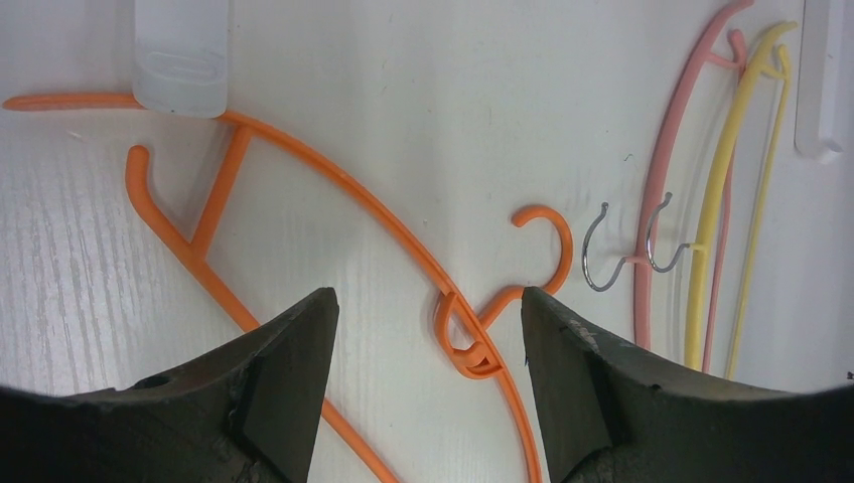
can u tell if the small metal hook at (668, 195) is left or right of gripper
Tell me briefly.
Confirmed: right.

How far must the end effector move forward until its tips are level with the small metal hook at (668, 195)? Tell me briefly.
About 15.1 cm along the axis.

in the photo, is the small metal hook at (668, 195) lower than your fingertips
No.

